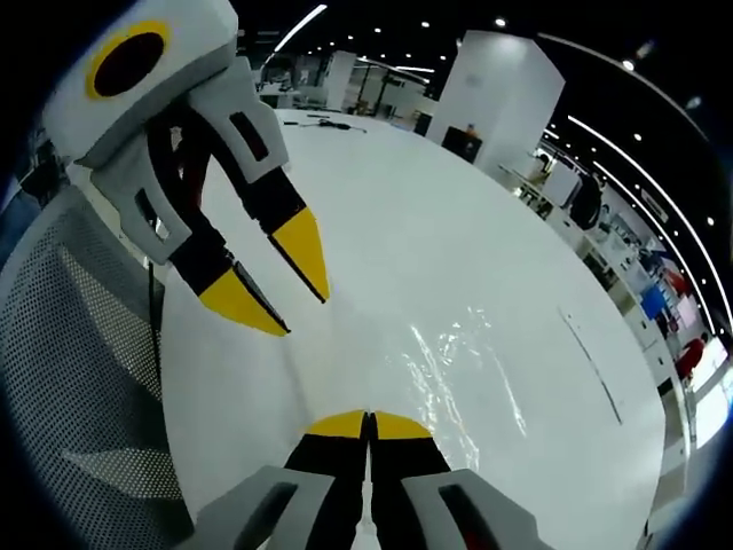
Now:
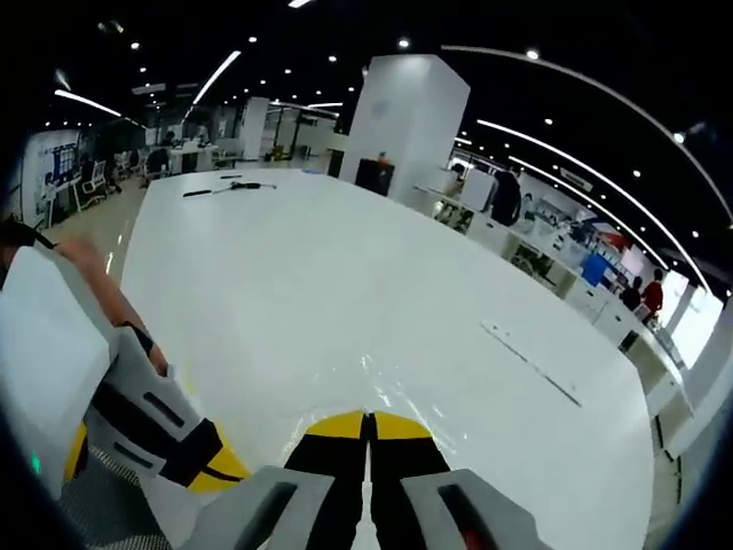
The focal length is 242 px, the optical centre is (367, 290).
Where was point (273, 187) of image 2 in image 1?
[362, 131]
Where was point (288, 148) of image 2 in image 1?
[372, 104]
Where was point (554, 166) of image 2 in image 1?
[636, 185]
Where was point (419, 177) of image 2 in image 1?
[505, 157]
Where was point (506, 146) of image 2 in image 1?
[593, 150]
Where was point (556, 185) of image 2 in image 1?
[634, 205]
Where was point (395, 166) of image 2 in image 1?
[483, 141]
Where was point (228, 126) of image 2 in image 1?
[311, 76]
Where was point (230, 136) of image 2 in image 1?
[313, 85]
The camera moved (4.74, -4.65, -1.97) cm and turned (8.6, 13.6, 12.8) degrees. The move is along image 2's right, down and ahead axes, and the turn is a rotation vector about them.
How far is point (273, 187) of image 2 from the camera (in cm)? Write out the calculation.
In image 1: (362, 131)
Lens distortion: too large to triangulate
Estimated depth: about 95.5 cm
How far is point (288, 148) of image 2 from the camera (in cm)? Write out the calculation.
In image 1: (372, 104)
Lens distortion: too large to triangulate
Estimated depth: about 510.6 cm
